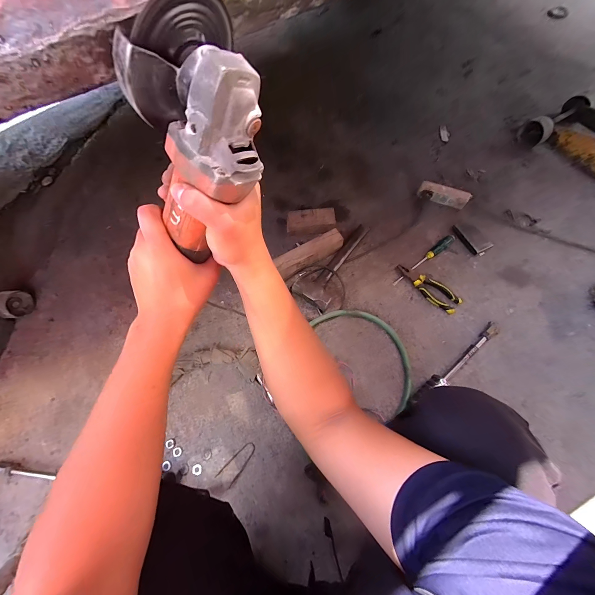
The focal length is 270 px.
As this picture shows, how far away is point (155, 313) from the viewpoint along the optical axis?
29.1cm

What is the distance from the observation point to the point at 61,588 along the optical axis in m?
0.192

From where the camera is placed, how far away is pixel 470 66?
1.320 meters

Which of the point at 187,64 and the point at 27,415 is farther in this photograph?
the point at 27,415

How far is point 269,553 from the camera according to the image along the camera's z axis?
22.51 inches

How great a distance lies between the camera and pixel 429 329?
0.742 metres

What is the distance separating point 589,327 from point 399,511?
80.5 cm

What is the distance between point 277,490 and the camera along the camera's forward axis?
624mm

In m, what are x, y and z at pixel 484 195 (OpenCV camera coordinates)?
(0.656, -0.358, 0.952)

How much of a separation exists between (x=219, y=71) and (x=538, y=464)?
457 millimetres

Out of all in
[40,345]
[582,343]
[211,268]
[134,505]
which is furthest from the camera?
[40,345]

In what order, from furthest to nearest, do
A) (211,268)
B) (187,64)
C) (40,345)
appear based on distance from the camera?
1. (40,345)
2. (211,268)
3. (187,64)

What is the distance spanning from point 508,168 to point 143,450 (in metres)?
1.252

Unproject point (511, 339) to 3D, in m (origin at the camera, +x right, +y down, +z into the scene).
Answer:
(0.562, 0.110, 0.715)

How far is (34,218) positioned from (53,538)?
121.2 cm

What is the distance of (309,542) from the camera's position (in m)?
0.581

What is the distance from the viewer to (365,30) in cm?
152.3

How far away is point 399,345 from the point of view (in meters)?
0.724

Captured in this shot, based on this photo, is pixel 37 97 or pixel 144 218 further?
pixel 144 218

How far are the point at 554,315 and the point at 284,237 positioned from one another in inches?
31.07

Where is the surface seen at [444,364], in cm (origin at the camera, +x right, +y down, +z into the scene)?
(37.9, 17.3, 70.1)

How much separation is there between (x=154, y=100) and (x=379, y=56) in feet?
6.528

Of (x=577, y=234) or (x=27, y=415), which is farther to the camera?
(x=577, y=234)
